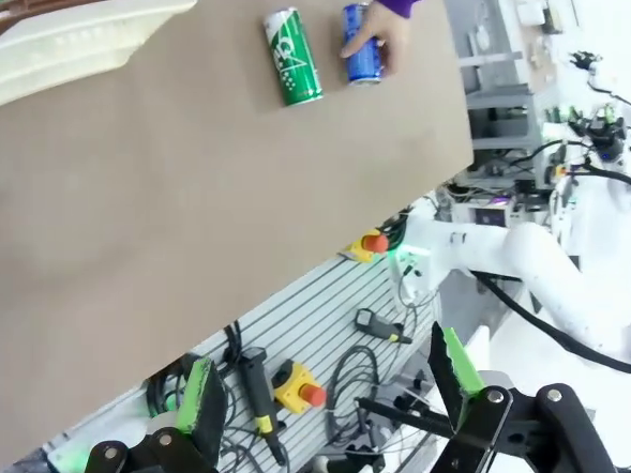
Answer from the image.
line length the blue can located at column 363, row 55 to the green can located at column 294, row 57 (centimeters) ... 15
the green can located at column 294, row 57 distance from viewpoint (centimeters) ... 47
deeper object, the blue can located at column 363, row 55 vs the spot at pixel column 59, row 241 ... blue can located at column 363, row 55
farther item, the spot at pixel column 132, row 223 vs the spot at pixel column 498, row 112 ... spot at pixel column 498, row 112
the spot at pixel column 326, row 162 range from camera (centimeters) ... 59
